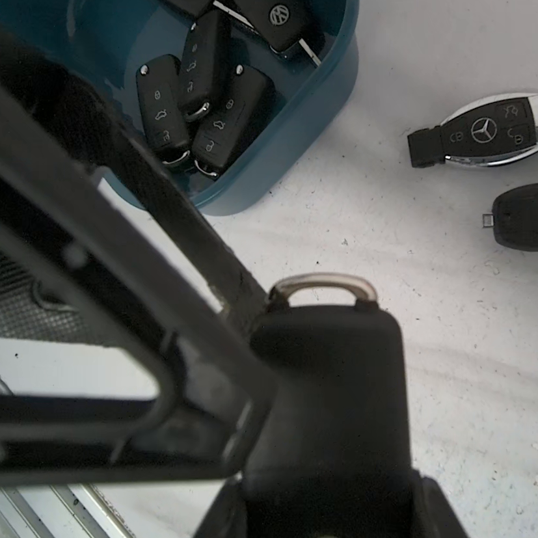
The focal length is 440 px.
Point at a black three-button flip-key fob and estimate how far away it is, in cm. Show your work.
Location: (169, 136)
Edge pixels: (153, 59), (174, 168)
Size in the image = √((174 − 153)² + (168 − 59)²) = 111 px
True size ≈ 6.9 cm
Depth = focal length × true size ÷ size in the image = 440 × 6.9 ÷ 111 = 27.4 cm
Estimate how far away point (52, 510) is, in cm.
28.9
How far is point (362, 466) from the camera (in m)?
0.083
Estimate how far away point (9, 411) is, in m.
0.063
